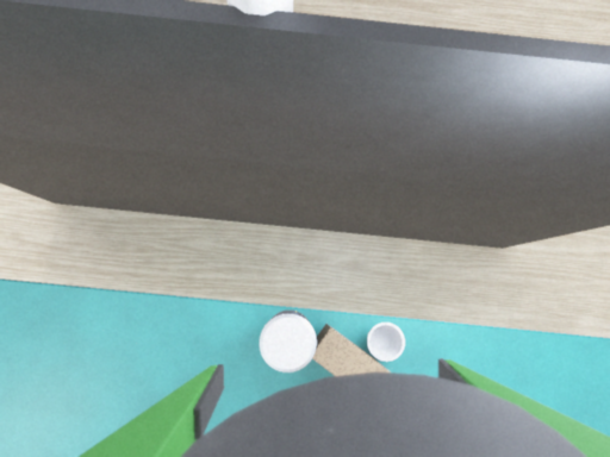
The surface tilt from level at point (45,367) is 0 deg.
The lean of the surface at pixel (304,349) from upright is 89 deg.
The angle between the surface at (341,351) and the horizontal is 0 deg.
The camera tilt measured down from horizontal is 80 deg.
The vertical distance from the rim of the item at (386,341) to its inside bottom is 3.7 cm.
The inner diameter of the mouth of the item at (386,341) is 4.6 cm.
